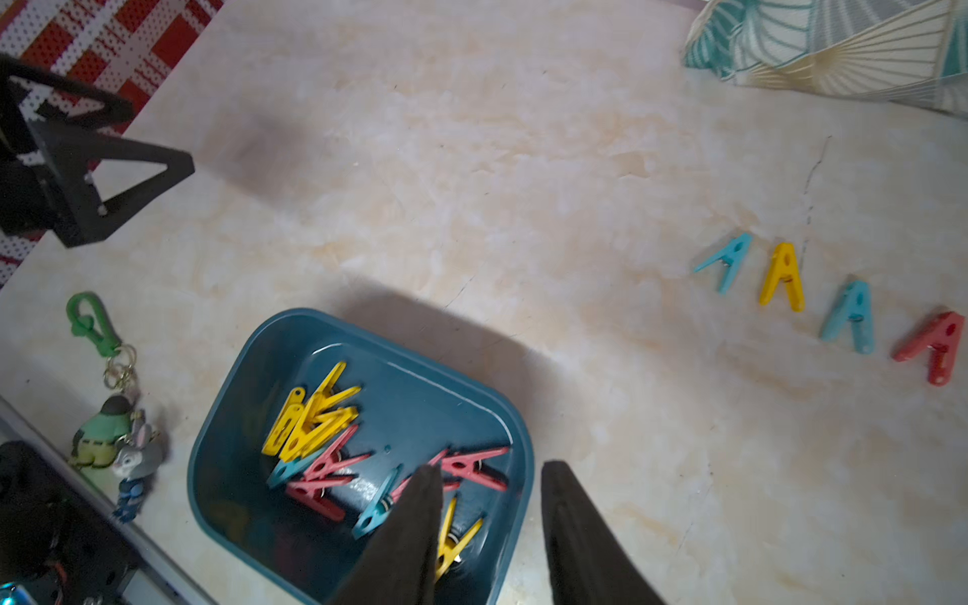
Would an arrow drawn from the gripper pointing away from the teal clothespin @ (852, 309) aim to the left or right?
Left

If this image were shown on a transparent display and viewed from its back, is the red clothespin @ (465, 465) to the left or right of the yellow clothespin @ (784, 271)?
Right

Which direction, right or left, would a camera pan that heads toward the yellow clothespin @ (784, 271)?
Right

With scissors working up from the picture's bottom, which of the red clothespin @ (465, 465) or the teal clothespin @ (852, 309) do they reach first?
The red clothespin

